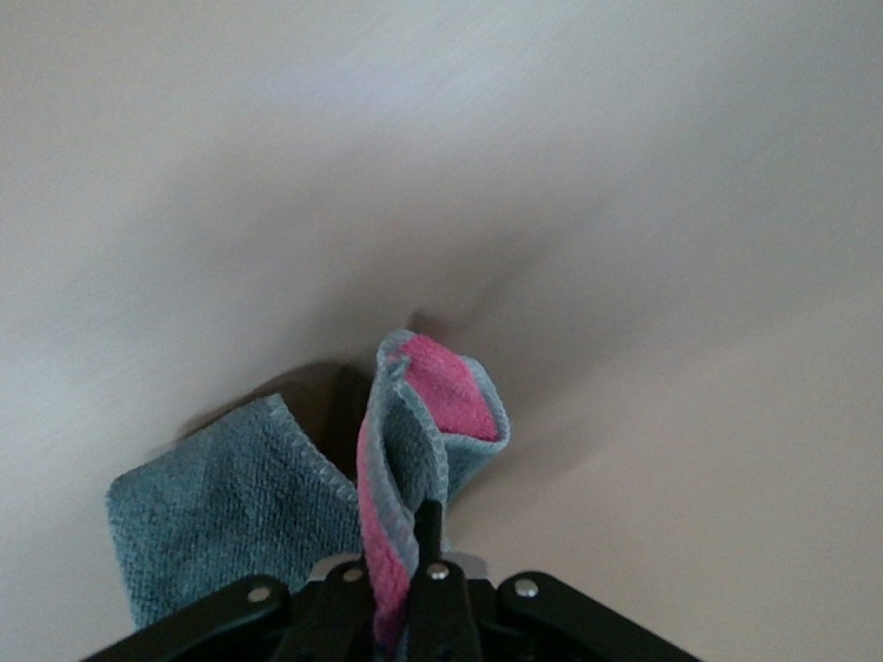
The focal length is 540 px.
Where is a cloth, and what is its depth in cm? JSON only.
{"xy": [243, 499], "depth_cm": 16.4}
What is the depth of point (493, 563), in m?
0.210
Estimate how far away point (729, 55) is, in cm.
15.4
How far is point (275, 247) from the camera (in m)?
0.167
